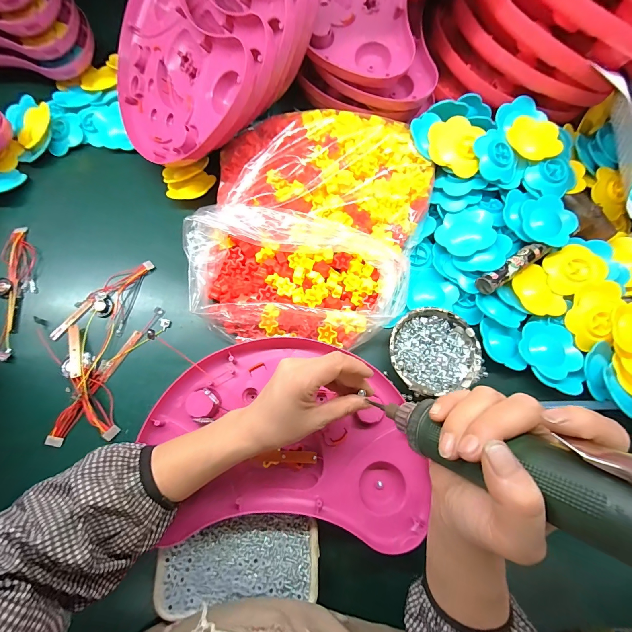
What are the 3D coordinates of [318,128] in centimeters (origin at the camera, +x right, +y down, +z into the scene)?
(0.3, -27.3, 44.2)

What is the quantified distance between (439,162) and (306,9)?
26.1cm

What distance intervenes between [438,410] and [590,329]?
0.366 meters

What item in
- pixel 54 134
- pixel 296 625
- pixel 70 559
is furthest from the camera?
pixel 54 134

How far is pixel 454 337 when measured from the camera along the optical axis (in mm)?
418

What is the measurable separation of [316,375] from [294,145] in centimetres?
34.7

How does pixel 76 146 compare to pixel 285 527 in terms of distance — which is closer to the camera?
pixel 285 527

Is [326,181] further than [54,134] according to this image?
No

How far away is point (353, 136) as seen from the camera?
44.7cm

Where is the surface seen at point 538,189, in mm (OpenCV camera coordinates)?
(332, -189, 454)

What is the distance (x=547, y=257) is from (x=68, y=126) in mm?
825

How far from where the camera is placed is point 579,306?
42.1 centimetres

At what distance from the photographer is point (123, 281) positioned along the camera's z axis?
0.459m

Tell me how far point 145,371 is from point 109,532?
21.1cm

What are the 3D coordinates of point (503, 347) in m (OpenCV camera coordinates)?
(0.267, 0.045, 0.431)

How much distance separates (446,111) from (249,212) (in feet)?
1.130

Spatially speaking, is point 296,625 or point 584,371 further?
point 584,371

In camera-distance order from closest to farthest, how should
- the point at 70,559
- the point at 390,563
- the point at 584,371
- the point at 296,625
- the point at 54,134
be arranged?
1. the point at 70,559
2. the point at 296,625
3. the point at 390,563
4. the point at 584,371
5. the point at 54,134

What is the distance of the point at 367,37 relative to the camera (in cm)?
46.3

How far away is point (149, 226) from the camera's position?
501 mm

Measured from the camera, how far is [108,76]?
600 millimetres

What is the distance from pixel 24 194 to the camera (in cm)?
51.3

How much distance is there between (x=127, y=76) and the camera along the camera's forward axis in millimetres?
511
